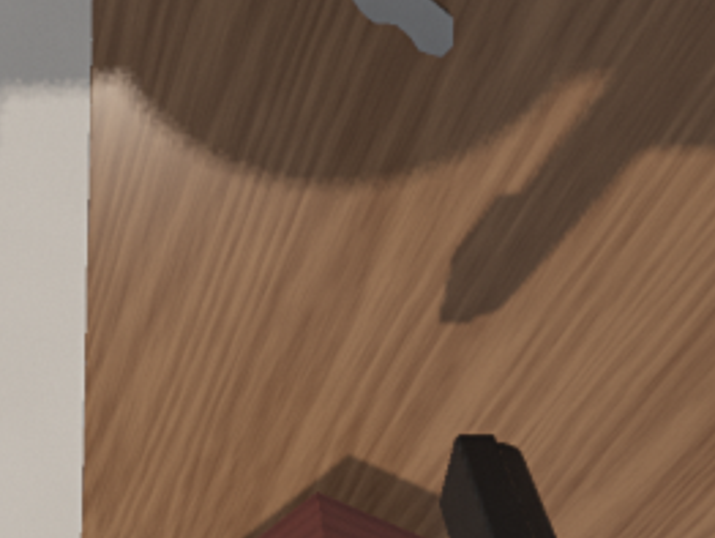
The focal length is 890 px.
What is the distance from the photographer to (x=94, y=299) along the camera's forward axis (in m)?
0.150

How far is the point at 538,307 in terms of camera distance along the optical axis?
6.55 inches

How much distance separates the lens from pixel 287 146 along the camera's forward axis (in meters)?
0.135

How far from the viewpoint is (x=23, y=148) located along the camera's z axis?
12.6 centimetres

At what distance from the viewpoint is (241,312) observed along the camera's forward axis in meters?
0.157

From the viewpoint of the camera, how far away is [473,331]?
168 millimetres

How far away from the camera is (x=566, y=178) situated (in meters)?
0.148
